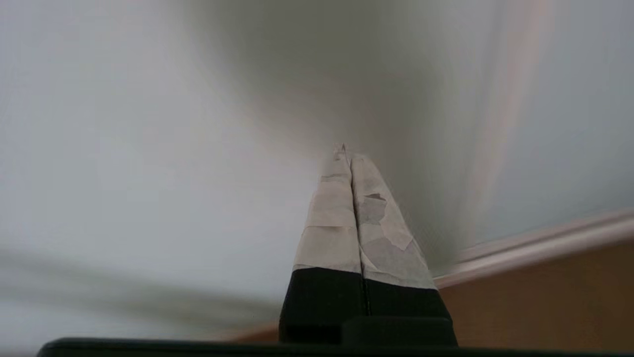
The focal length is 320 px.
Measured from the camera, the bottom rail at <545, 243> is 70.7 cm away.
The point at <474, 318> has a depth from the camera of 75.3 cm.
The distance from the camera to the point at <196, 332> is 68.0 cm.
